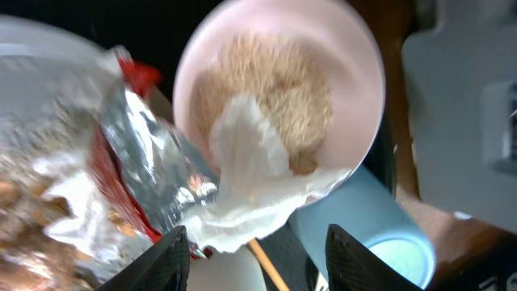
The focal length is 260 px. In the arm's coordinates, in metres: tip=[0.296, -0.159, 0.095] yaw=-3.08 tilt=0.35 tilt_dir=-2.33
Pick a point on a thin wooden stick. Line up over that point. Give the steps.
Thin wooden stick: pixel (261, 255)
Going straight down, the gripper lands at: (222, 163)
Gap right in the image ≈ 0.027 m
Gap up in the image ≈ -0.073 m
Image right, in the arm's axes = (cos(yaw), sin(yaw)) = (cos(-3.08), sin(-3.08)) = (-0.998, -0.062)
Image up, in the arm's axes = (-sin(yaw), cos(yaw)) = (0.062, -0.998)
Move = gap right · image right + gap up · image up = 0.027 · (-0.998, -0.062) + (-0.073) · (0.062, -0.998) = (-0.031, 0.071) m
Goal = tip + move = (0.296, -0.159) + (-0.031, 0.071) = (0.265, -0.088) m
Length of the move = √((-0.031)² + 0.071²) = 0.077 m
Lined up before the move (within 0.02 m)? 0.077 ≥ 0.02, so no
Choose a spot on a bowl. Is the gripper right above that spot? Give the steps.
Bowl: pixel (354, 79)
Going straight down, the gripper lands at: (222, 163)
Gap right in the image ≈ 0.083 m
Gap up in the image ≈ 0.059 m
Image right, in the arm's axes = (cos(yaw), sin(yaw)) = (cos(-3.08), sin(-3.08)) = (-0.998, -0.062)
Image up, in the arm's axes = (-sin(yaw), cos(yaw)) = (0.062, -0.998)
Move = gap right · image right + gap up · image up = 0.083 · (-0.998, -0.062) + 0.059 · (0.062, -0.998) = (-0.079, -0.064) m
Goal = tip + move = (0.296, -0.159) + (-0.079, -0.064) = (0.217, -0.223) m
Length of the move = √((-0.079)² + (-0.064)²) = 0.102 m
Lined up (within 0.02 m)? 0.102 ≥ 0.02, so no
